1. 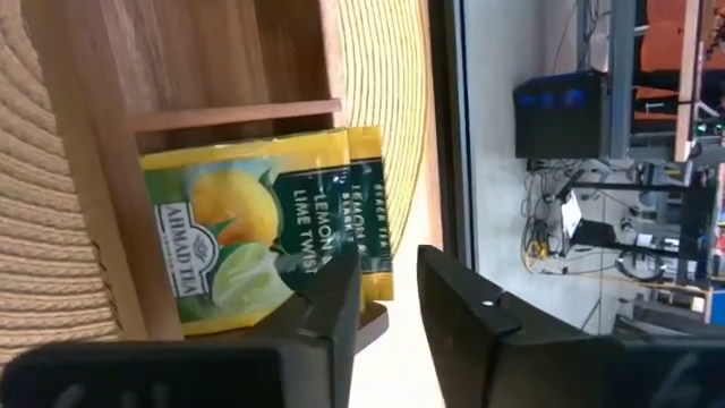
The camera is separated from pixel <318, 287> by 0.08 m.
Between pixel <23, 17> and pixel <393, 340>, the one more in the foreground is pixel <23, 17>.
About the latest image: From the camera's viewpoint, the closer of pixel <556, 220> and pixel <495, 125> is pixel <495, 125>.
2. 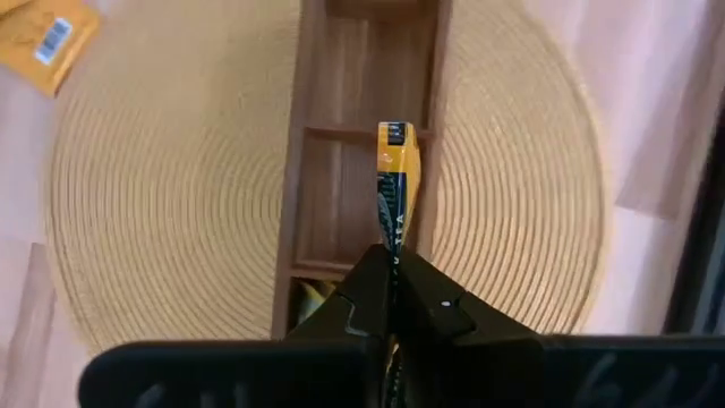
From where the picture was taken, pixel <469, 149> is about 0.23 m away.
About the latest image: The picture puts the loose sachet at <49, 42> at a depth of 0.24 m.
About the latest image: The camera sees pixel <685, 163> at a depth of 0.23 m.
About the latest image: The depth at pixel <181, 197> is 0.24 m.
